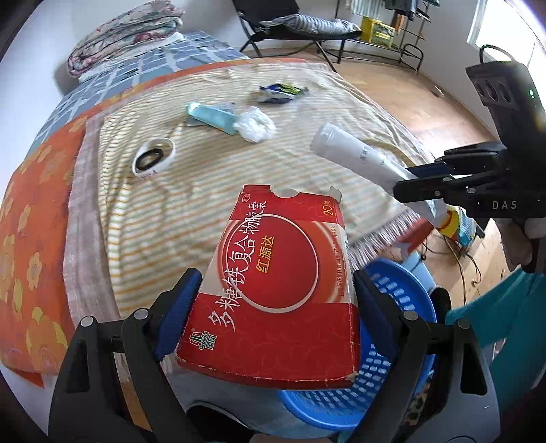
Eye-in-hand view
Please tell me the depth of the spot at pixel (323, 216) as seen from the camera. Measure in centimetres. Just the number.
13.6
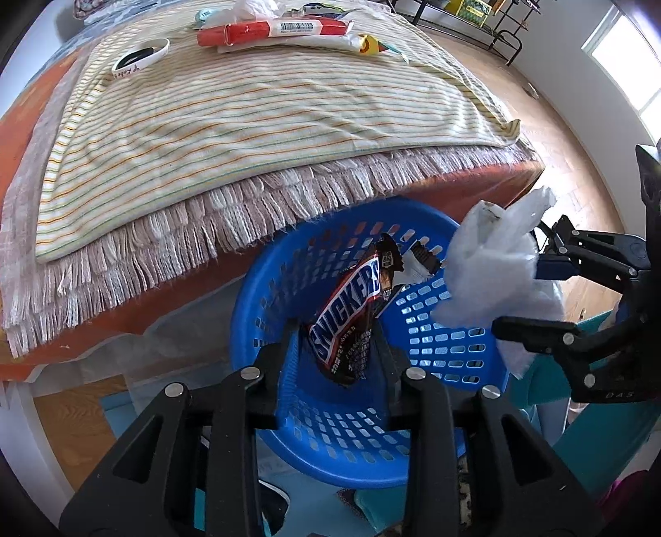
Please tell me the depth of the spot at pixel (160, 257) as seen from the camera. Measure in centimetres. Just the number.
11.3
